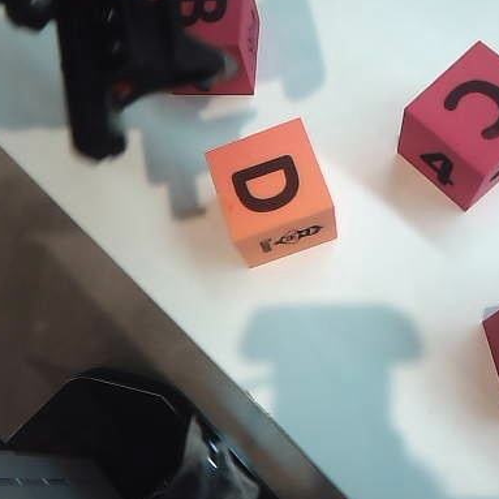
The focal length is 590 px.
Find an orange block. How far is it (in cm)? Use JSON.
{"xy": [276, 203], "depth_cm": 27.9}
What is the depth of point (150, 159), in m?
0.352
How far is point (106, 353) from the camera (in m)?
1.122
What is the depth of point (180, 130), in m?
0.355
